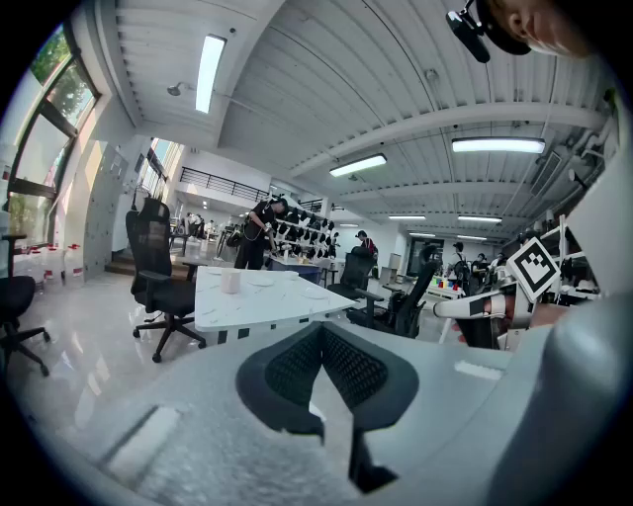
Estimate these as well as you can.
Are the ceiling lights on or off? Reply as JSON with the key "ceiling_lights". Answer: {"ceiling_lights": "on"}
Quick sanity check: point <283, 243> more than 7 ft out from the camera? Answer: yes
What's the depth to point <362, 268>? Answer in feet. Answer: 8.1
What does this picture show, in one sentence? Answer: It shows a gripper's fisheye view of a bright workshop with a white table, black office chairs and people standing in the background.
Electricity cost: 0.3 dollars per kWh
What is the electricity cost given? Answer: 0.3 dollars per kWh
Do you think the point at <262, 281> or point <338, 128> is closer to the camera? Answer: point at <262, 281>
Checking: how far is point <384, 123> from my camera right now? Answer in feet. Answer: 5.5
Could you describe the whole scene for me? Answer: This is a wide fisheye view of a bright, white workshop or lab with a ribbed ceiling, long strip lights and tall windows on the left. A white table with black office chairs around it stands in the middle, and several people are standing further back near shelves and work areas. Dark gripper fingers are in the foreground, and a black-and-white square marker shows on the right.
